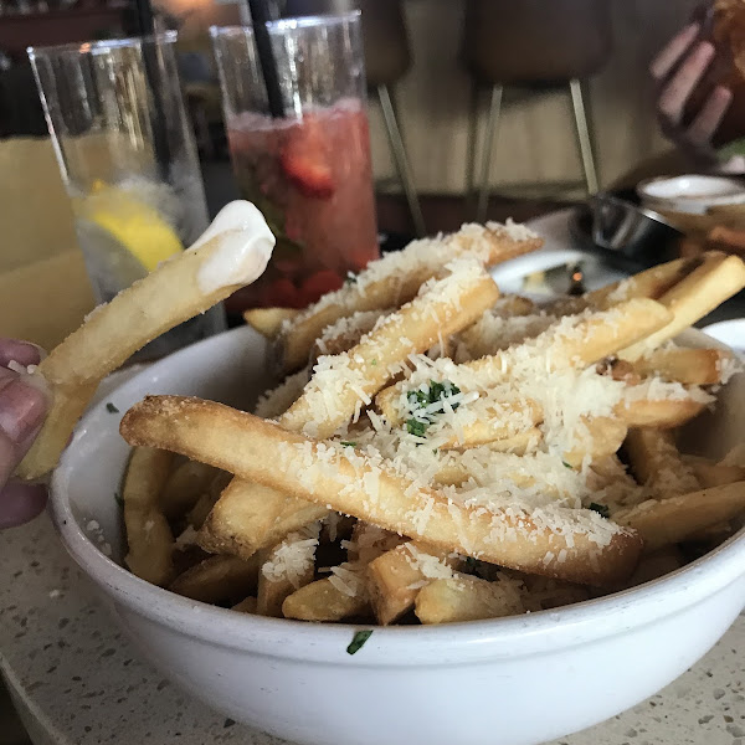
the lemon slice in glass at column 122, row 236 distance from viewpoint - 49.7 centimetres
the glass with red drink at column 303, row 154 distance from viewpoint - 52.2 centimetres
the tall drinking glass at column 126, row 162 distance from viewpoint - 52.2 centimetres
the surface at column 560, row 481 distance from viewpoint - 35.8 centimetres
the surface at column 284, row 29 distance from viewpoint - 51.7 centimetres
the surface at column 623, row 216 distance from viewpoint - 52.7 centimetres
